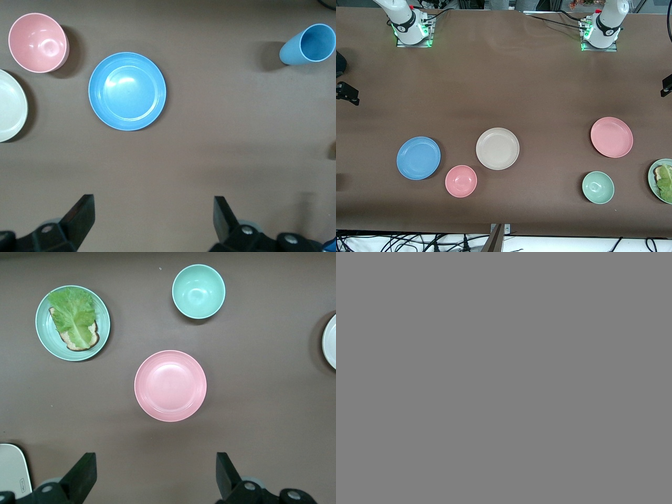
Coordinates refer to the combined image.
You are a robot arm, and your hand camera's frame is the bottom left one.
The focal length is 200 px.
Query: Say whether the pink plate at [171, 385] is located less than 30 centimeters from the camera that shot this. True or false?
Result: false
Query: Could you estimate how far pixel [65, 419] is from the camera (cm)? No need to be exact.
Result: 59
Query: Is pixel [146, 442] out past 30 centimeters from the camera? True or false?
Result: true
